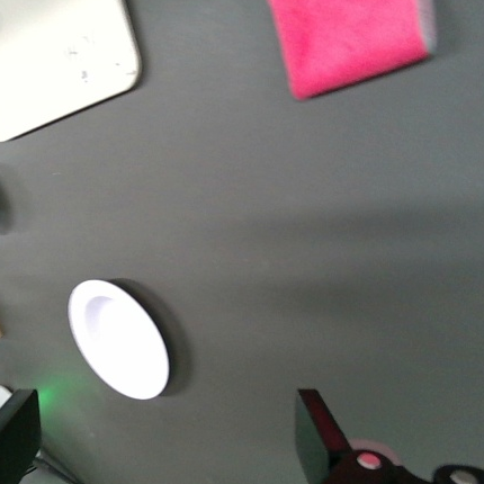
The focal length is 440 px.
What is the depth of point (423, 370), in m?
0.454
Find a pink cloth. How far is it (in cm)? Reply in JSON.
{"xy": [348, 30], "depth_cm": 36.4}
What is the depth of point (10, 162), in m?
0.770
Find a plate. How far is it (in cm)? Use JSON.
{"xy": [118, 338], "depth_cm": 75.2}
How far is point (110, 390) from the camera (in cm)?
85.0
